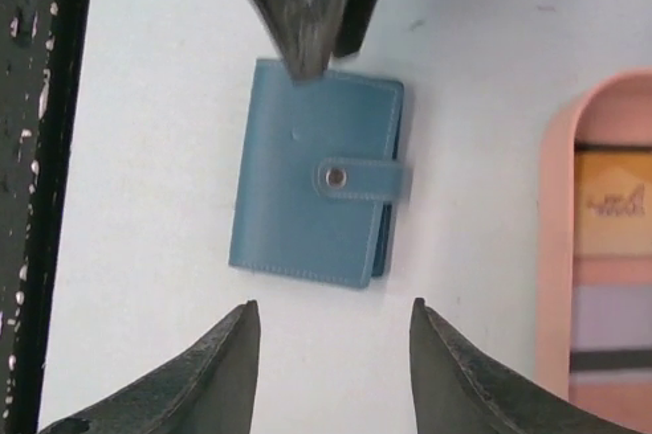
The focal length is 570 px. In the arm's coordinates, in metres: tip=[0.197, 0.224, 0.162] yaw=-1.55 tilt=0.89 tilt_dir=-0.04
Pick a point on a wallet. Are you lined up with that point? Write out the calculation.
Wallet: pixel (320, 185)
Where the gripper would land if it went straight down: (313, 285)
Error right in the image ≈ 0.003 m
Error up in the image ≈ 0.048 m
Image right, in the arm's axes = (cos(yaw), sin(yaw)) = (cos(-1.55), sin(-1.55)) = (0.021, -1.000)
Image up, in the arm's axes = (-sin(yaw), cos(yaw)) = (1.000, 0.021)
Move = error right × image right + error up × image up = 0.003 × (0.021, -1.000) + 0.048 × (1.000, 0.021) = (0.048, -0.002) m
Goal = tip + move = (0.197, 0.224) + (0.048, -0.002) = (0.245, 0.222) m
Length of the move = √(0.048² + (-0.002)²) = 0.048 m
Lined up (within 0.02 m)? 0.048 ≥ 0.02, so no
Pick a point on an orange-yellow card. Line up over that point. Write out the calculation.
Orange-yellow card: pixel (640, 185)
Where the gripper would land if it went straight down: (313, 285)
Error right in the image ≈ 0.174 m
Error up in the image ≈ 0.052 m
Image right, in the arm's axes = (cos(yaw), sin(yaw)) = (cos(-1.55), sin(-1.55)) = (0.021, -1.000)
Image up, in the arm's axes = (-sin(yaw), cos(yaw)) = (1.000, 0.021)
Move = error right × image right + error up × image up = 0.174 × (0.021, -1.000) + 0.052 × (1.000, 0.021) = (0.056, -0.173) m
Goal = tip + move = (0.197, 0.224) + (0.056, -0.173) = (0.253, 0.051) m
Length of the move = √(0.056² + (-0.173)²) = 0.182 m
Lined up to begin with (within 0.02 m)? 0.182 ≥ 0.02, so no
